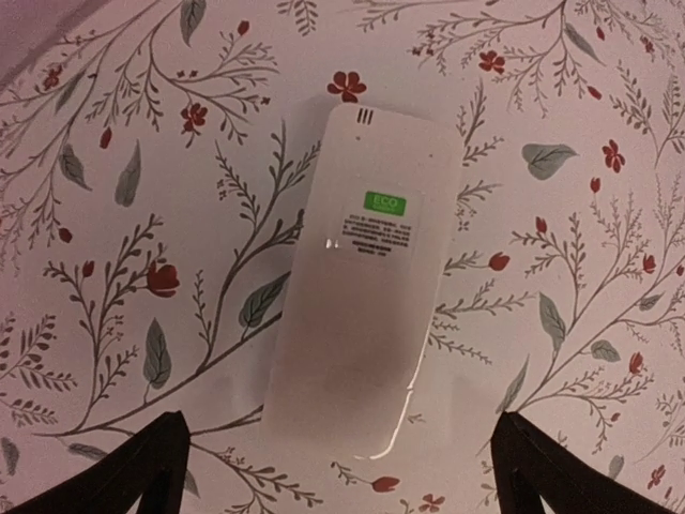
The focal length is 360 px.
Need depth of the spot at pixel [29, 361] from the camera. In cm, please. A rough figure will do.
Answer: Roughly 14cm.
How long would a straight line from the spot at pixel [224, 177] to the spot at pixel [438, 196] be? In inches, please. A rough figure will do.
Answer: Roughly 3in in a straight line.
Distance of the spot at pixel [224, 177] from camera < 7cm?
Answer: no
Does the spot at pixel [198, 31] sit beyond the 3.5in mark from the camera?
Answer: yes
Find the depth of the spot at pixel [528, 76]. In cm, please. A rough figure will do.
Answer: Close to 15cm.
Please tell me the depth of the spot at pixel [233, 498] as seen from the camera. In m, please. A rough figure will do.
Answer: Maybe 0.14m.
